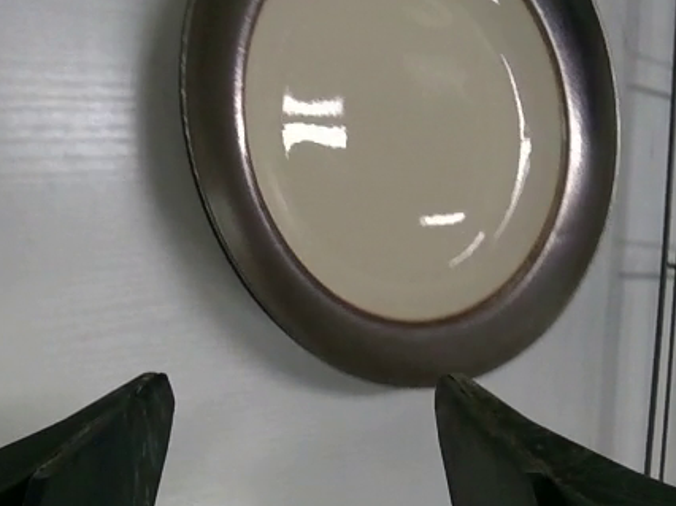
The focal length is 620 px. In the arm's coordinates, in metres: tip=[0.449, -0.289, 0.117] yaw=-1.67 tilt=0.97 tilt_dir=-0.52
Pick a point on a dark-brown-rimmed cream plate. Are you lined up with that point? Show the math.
Dark-brown-rimmed cream plate: pixel (400, 94)
Spot straight below the gripper: (179, 352)
Error right in the image ~ 0.093 m
Error up in the image ~ 0.107 m
Image right, in the arm's axes = (cos(yaw), sin(yaw)) = (cos(-1.67), sin(-1.67)) = (-0.099, -0.995)
Image up, in the arm's axes = (-sin(yaw), cos(yaw)) = (0.995, -0.099)
Move = error right * image right + error up * image up = 0.093 * (-0.099, -0.995) + 0.107 * (0.995, -0.099) = (0.097, -0.103) m
Goal = tip + move = (0.449, -0.289) + (0.097, -0.103) = (0.546, -0.392) m
Length of the move = sqrt(0.097**2 + (-0.103)**2) = 0.141 m
Lined up (within 0.02 m)? 0.141 >= 0.02, so no
